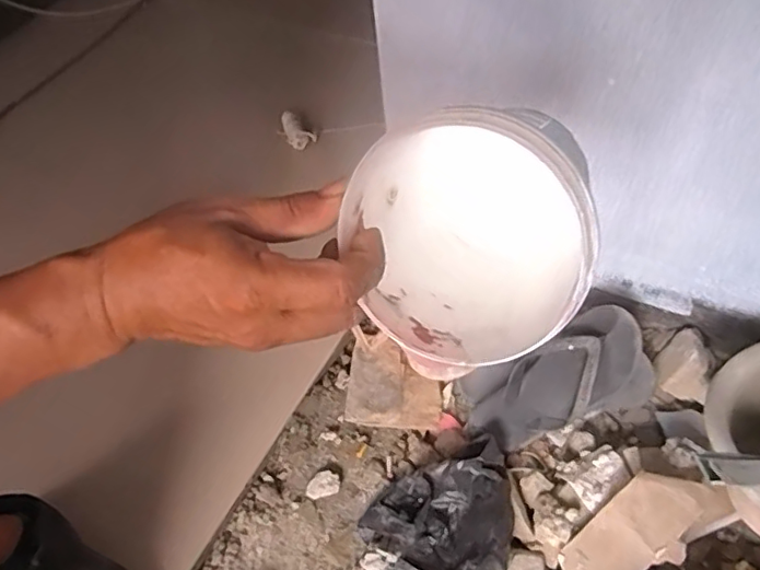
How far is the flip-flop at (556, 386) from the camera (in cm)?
83.9
